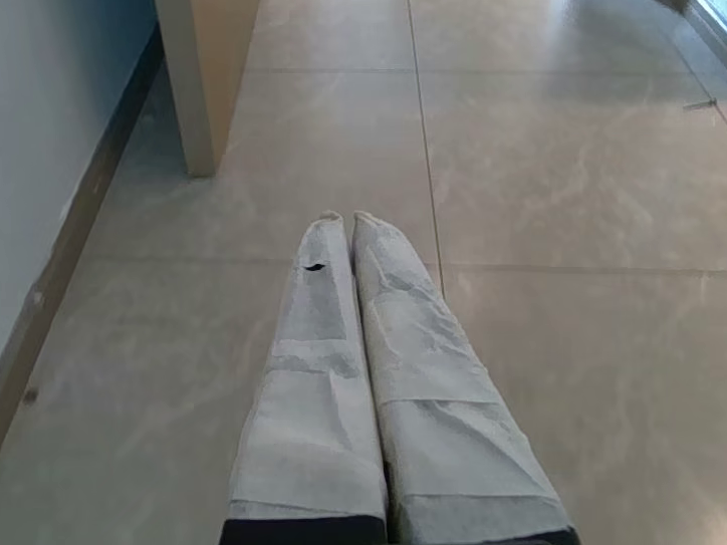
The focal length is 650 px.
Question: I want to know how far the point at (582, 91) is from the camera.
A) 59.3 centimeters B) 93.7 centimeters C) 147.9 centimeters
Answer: C) 147.9 centimeters

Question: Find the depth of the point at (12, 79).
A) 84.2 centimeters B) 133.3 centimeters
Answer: A) 84.2 centimeters

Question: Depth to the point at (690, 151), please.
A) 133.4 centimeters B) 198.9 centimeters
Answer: A) 133.4 centimeters

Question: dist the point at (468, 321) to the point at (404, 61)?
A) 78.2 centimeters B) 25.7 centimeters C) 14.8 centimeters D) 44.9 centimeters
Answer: A) 78.2 centimeters

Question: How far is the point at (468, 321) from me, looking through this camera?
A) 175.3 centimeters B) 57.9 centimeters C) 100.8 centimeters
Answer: C) 100.8 centimeters

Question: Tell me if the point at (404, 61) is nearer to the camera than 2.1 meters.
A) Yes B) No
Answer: A) Yes

